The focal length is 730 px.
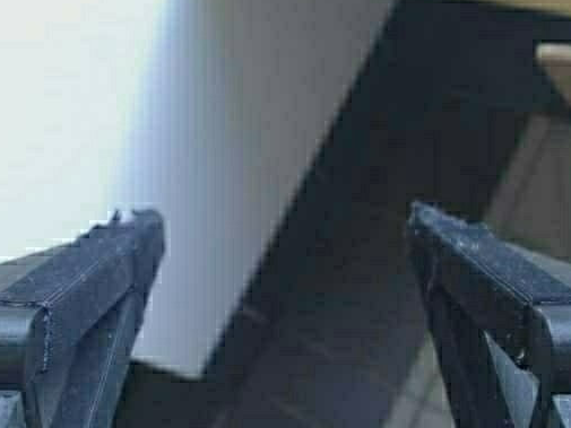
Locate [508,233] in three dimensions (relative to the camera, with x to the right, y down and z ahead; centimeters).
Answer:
(37.5, 3.3, 120.9)

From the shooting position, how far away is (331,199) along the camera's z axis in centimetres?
134.8

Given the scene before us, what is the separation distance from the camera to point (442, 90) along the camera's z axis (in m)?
1.346

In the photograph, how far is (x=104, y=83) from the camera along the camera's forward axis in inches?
31.72

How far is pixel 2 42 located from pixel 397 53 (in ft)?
2.578

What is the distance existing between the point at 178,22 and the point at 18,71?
212 mm

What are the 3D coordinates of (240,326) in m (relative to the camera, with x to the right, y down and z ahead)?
(-0.079, 0.198, 1.283)

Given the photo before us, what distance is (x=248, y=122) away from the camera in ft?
3.459

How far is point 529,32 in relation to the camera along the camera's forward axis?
1.297m

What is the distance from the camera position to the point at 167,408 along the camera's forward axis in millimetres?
1390

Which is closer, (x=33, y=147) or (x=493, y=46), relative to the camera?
(x=33, y=147)

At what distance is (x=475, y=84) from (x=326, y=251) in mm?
416

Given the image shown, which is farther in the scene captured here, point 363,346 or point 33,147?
point 363,346

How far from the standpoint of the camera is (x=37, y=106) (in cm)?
75.3

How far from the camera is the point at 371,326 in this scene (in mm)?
1263

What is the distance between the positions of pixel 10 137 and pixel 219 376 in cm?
69.5

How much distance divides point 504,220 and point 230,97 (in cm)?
53.0

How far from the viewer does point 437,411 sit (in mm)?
1169

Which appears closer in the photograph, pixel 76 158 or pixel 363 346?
pixel 76 158

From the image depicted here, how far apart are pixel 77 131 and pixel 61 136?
0.068ft

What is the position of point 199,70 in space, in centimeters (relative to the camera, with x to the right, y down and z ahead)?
(-11.0, -18.4, 92.2)
